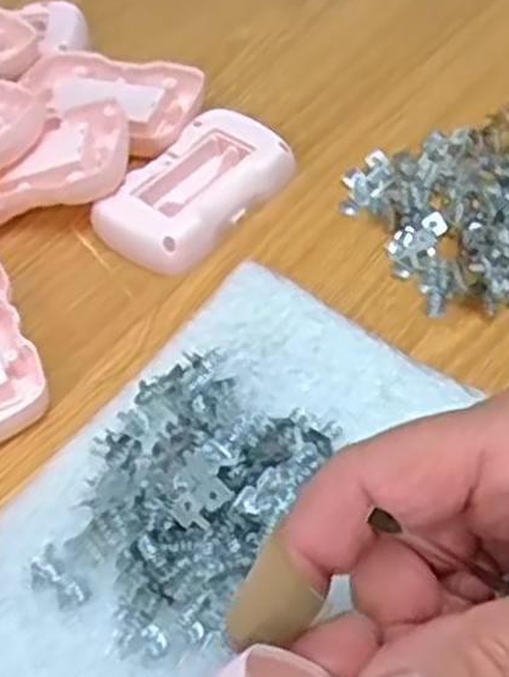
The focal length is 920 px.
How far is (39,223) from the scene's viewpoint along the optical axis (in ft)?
1.354

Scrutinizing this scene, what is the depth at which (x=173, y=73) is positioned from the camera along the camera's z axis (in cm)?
45.1

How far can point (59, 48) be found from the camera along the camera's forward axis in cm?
47.0

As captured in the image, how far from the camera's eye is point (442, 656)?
6.97 inches

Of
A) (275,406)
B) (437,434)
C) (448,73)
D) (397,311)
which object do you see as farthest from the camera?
(448,73)

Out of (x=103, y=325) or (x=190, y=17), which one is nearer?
(x=103, y=325)

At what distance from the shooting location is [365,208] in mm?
397

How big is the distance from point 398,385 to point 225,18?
26.2 centimetres

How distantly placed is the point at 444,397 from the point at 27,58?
277 mm

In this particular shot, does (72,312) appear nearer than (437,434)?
No

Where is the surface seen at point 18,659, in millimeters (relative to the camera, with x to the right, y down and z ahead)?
(-69, 95, 286)

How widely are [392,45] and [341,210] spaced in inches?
5.12

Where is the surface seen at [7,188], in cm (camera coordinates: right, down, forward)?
(-10.6, -6.5, 40.7)

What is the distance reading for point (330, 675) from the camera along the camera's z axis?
201mm

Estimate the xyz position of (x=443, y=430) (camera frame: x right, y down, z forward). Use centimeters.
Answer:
(4.1, 2.0, 19.8)

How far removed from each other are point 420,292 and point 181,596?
0.505ft

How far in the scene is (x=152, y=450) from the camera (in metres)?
0.312

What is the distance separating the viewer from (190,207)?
1.267 feet

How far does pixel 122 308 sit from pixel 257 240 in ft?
0.209

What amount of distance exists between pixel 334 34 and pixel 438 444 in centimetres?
34.4

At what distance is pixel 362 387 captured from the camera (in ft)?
1.083

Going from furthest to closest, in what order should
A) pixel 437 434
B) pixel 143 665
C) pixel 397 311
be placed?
pixel 397 311 → pixel 143 665 → pixel 437 434

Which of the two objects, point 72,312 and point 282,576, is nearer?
point 282,576
